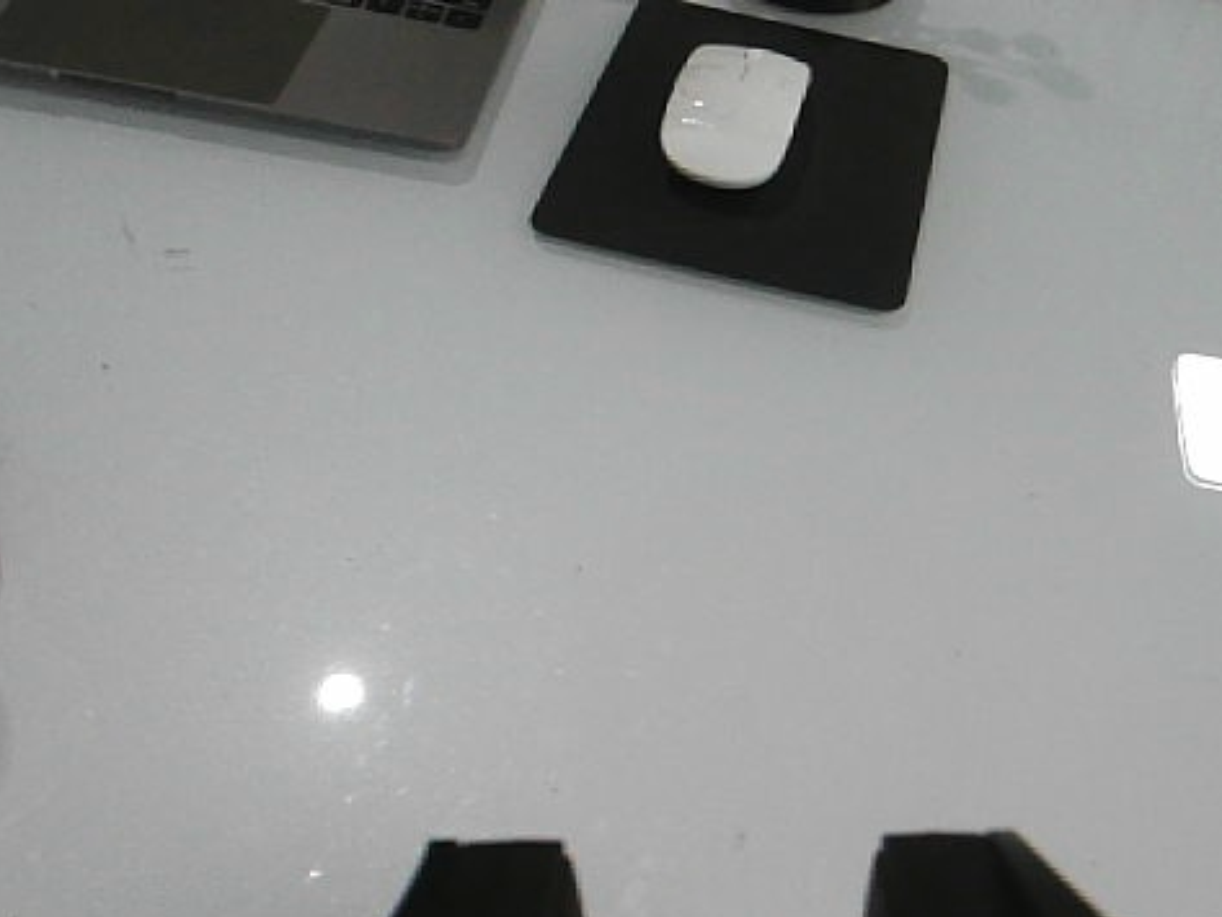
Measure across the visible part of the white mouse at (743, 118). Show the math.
Physical size ≈ 5.7 cm
Edges: (672, 95), (792, 135)
Size in the image = √((792 - 672)² + (135 - 95)²) = 126 px
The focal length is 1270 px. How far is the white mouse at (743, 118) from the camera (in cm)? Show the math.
Distance from the camera = focal length × physical size / size in the image = 1270 × 5.7 / 126 = 57.5 cm
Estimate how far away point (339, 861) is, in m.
0.364
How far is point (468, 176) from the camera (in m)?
0.563
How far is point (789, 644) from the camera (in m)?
0.427
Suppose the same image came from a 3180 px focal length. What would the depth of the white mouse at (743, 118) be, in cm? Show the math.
Distance from the camera = focal length × physical size / size in the image = 3180 × 5.7 / 126 = 143.9 cm
